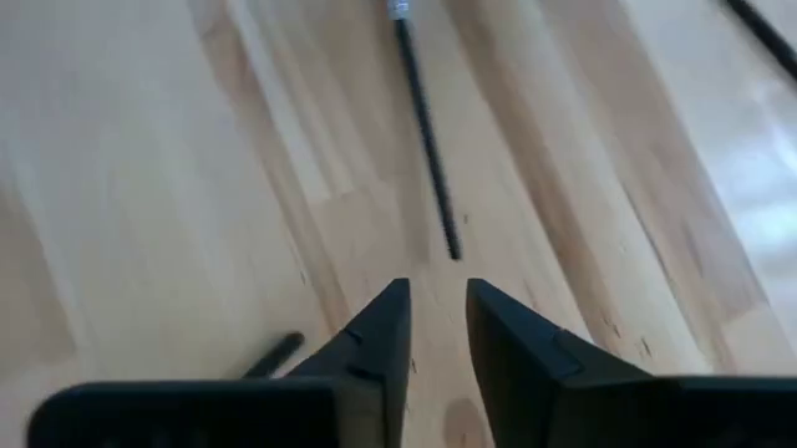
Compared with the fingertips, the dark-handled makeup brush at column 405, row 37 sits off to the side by 1.1 centimetres left.
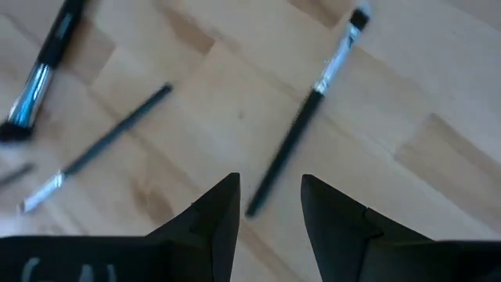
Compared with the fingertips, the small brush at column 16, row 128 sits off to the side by 18.8 centimetres left.
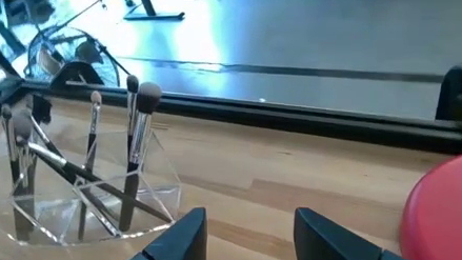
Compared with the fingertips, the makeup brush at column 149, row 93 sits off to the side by 7.1 centimetres left.
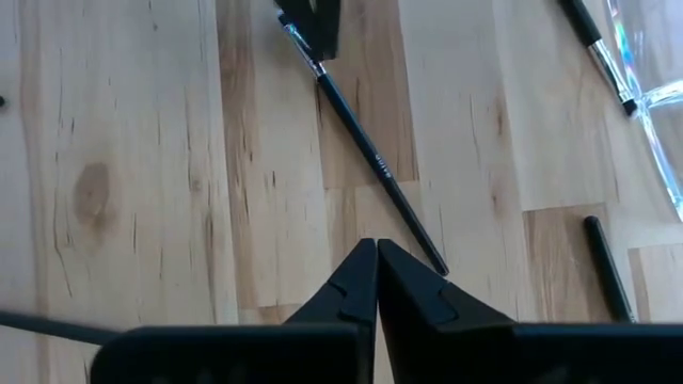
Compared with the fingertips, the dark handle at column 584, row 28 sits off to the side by 9.8 centimetres right.
